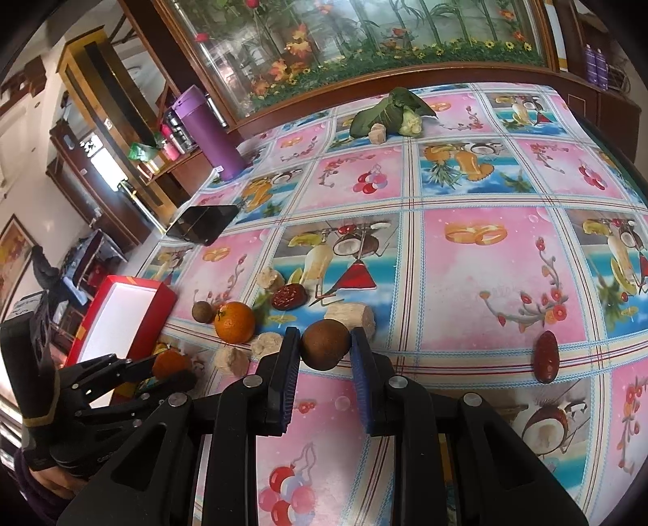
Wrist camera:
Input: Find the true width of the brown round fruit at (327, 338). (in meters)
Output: 0.022 meters
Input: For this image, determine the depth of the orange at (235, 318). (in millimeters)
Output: The camera is 181 millimeters from the orange at (235, 318).
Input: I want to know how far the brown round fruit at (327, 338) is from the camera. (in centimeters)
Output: Somewhere near 11.5 centimeters.
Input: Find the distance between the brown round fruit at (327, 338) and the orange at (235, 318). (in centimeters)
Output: Around 9.6 centimeters.
